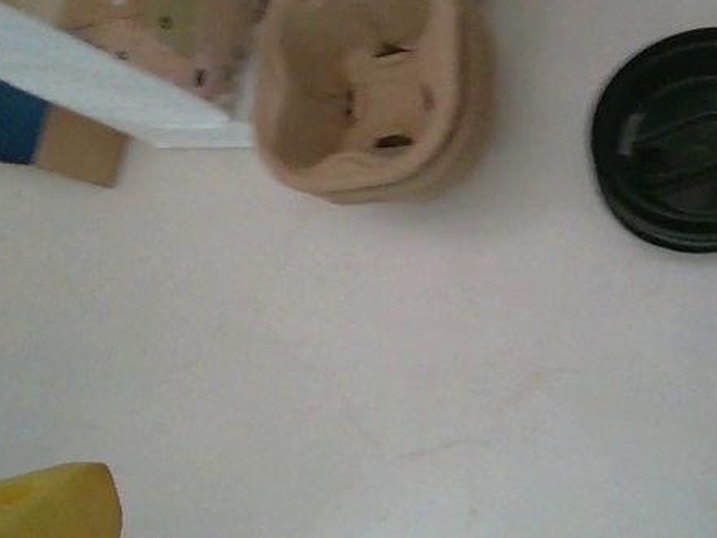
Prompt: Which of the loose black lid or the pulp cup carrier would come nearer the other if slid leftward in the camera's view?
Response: the loose black lid

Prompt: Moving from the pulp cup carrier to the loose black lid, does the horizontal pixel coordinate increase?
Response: yes

